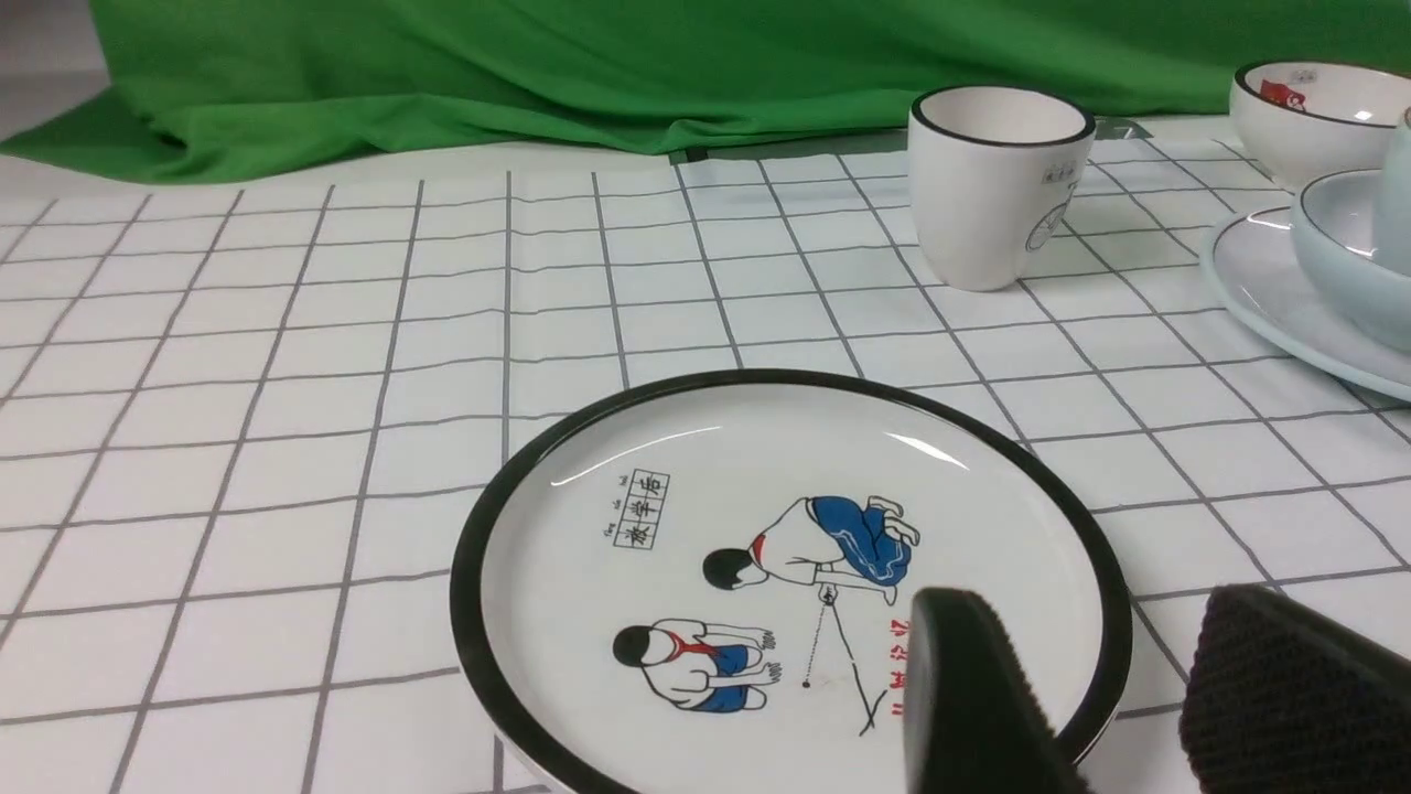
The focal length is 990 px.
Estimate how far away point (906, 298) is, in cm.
46.3
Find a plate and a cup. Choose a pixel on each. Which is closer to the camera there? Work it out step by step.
Plate: at (708, 536), depth: about 32.1 cm
Cup: at (992, 207), depth: about 42.8 cm
Compare the depths: 32.1 < 42.8
Closer to the camera: plate
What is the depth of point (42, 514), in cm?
33.6
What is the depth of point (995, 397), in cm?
39.9
